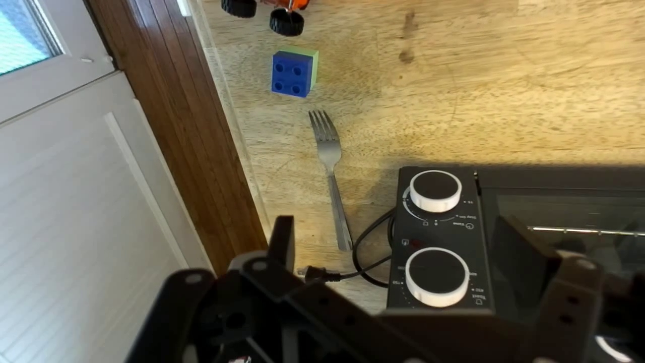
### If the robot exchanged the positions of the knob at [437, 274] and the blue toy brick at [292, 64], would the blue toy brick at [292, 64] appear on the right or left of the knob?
right

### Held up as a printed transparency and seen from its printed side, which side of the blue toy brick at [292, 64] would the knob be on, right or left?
right

